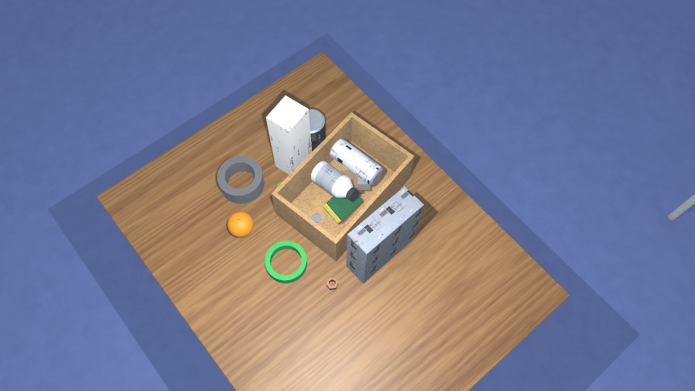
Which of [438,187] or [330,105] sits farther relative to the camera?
[330,105]

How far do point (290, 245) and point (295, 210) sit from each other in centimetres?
10.9

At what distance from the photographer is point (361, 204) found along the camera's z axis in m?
1.518

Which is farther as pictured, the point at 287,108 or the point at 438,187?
the point at 438,187

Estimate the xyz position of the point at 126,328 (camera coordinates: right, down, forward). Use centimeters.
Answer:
(-84.8, 50.9, 226.1)

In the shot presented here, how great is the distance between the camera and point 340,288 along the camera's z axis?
56.04 inches

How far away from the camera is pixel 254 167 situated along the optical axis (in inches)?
59.47

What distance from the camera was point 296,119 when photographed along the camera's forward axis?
1355 millimetres

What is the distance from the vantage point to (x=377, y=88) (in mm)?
2768

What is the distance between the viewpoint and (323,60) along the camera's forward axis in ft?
5.655

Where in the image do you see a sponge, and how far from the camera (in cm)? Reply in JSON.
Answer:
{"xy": [341, 207], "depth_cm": 143.6}

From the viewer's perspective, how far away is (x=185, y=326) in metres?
2.268

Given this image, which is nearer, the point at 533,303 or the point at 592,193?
the point at 533,303

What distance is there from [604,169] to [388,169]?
4.755ft

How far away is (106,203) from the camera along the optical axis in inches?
59.57

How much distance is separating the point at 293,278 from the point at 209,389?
992 mm

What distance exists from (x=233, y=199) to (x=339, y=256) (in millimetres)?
307

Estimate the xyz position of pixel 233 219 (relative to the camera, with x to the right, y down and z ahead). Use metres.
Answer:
(-0.279, 0.058, 1.438)

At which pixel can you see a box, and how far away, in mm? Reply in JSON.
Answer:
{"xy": [383, 234], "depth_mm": 1262}
